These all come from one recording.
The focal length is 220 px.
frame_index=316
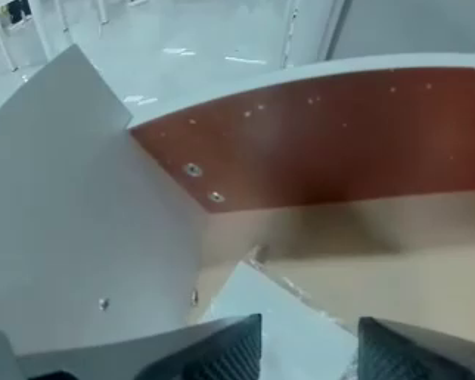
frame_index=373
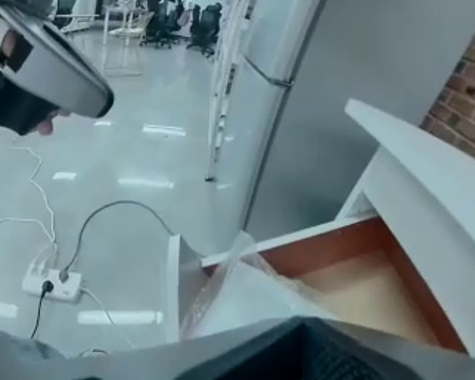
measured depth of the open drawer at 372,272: 293 mm
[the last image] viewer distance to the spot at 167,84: 2659 mm
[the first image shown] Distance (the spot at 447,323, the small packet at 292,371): 96 mm
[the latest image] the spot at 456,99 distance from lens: 479 mm
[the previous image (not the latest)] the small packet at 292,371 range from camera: 101 mm
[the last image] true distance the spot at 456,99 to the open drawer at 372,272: 693 mm
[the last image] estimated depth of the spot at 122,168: 1411 mm
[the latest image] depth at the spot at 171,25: 4326 mm
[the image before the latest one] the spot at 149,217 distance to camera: 147 mm
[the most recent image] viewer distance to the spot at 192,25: 4523 mm
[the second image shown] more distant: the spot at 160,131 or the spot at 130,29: the spot at 130,29
